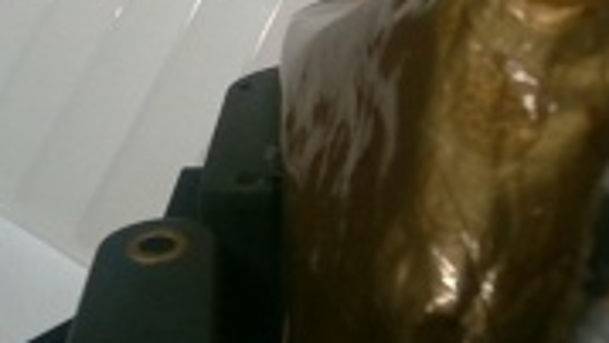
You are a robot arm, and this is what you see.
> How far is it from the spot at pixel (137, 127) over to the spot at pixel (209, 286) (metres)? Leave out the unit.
0.182
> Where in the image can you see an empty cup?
Not found.
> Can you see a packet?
Yes.
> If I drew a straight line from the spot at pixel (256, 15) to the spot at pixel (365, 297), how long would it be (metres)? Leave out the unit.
0.188
